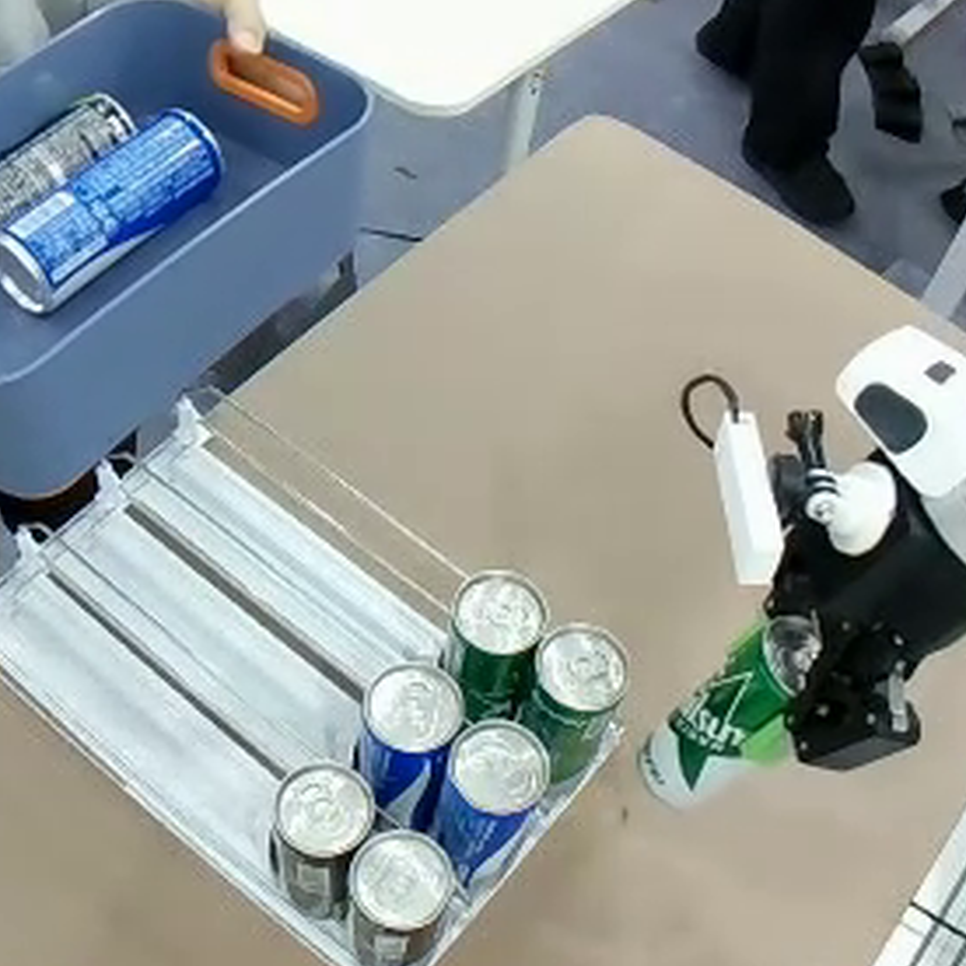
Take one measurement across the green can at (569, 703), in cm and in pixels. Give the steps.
True size ~ 4.6 cm
Endpoints: (529, 693), (613, 715)
Size in the image = sqrt((613 - 529)**2 + (715 - 693)**2) = 87 px
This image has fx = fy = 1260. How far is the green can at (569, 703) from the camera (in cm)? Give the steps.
Distance = focal length * true size / size in the image = 1260 * 4.6 / 87 = 66.6 cm
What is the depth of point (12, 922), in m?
0.703
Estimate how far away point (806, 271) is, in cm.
105.0
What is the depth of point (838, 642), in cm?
54.9
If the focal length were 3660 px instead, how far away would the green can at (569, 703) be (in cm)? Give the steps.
Distance = focal length * true size / size in the image = 3660 * 4.6 / 87 = 193.5 cm
